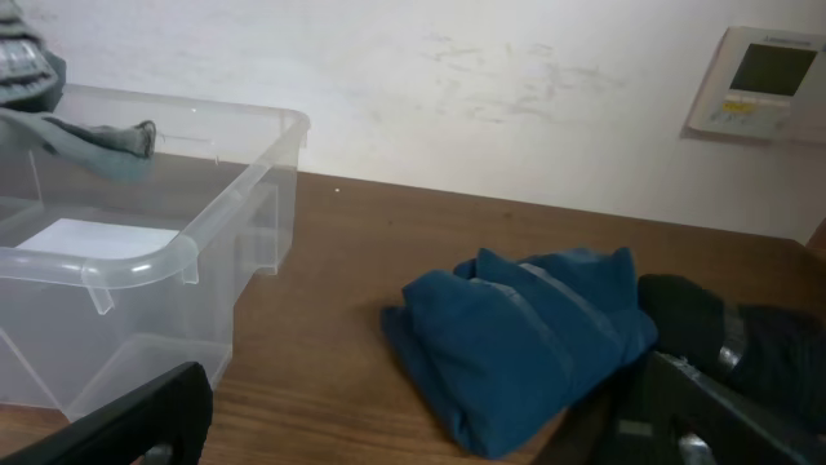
Measured at the fingertips, my distance to the black garment at pixel (778, 372) is 37.4 centimetres.
